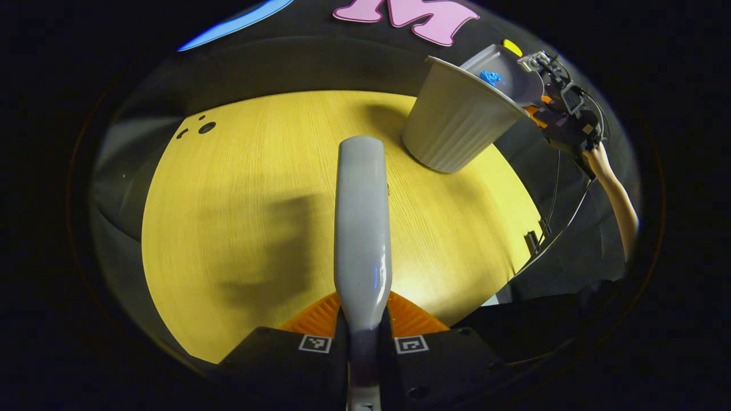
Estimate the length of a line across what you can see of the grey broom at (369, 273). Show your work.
Actual span ≈ 3.5 cm
Edge pixels: (334, 273), (391, 273)
Apparent span = 391 - 334 = 57 px
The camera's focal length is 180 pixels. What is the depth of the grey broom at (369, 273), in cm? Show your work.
Depth = focal length · actual span / apparent span = 180 · 3.5 / 57 = 11.1 cm
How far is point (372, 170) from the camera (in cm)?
12.9
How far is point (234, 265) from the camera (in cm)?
21.0
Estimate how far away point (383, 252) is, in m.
0.11
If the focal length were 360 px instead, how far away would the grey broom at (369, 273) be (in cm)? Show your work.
Depth = focal length · actual span / apparent span = 360 · 3.5 / 57 = 22.1 cm
